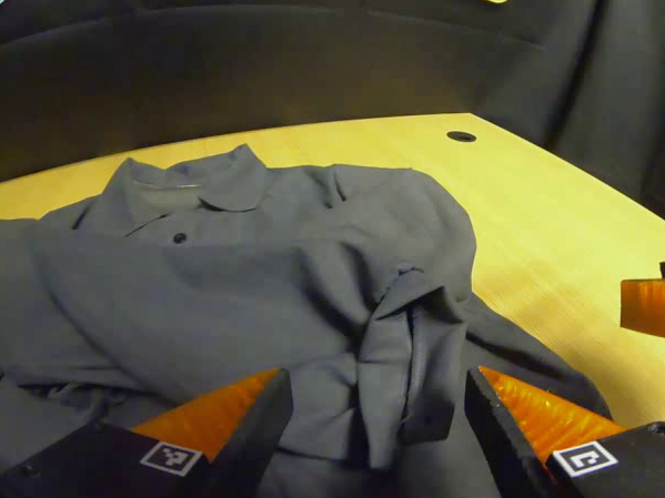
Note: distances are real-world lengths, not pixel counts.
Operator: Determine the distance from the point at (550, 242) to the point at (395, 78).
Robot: 41.2 cm
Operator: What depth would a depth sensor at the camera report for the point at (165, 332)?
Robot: 18.2 cm
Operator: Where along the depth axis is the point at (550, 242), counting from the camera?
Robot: 34.0 cm
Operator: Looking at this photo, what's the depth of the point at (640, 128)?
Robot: 46.7 cm
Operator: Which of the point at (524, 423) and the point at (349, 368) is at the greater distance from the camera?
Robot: the point at (349, 368)
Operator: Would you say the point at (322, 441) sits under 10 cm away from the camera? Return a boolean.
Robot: false
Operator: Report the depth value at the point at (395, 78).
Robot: 54.4 cm
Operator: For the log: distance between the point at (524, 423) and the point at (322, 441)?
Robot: 11.1 cm
